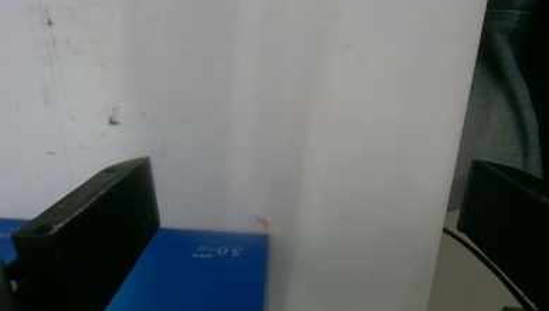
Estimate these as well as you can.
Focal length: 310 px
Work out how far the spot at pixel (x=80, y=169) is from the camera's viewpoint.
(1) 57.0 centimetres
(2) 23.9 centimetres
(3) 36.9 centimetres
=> (2) 23.9 centimetres
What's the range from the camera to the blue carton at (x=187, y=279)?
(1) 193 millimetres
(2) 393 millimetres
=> (1) 193 millimetres
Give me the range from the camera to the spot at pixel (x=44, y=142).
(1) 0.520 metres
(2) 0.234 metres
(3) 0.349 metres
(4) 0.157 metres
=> (2) 0.234 metres
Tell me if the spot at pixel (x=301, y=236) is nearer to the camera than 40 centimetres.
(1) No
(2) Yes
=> (2) Yes
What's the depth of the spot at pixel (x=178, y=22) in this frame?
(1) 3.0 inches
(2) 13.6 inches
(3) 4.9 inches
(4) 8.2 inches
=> (4) 8.2 inches
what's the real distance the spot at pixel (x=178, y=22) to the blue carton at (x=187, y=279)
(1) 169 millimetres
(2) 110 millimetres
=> (1) 169 millimetres
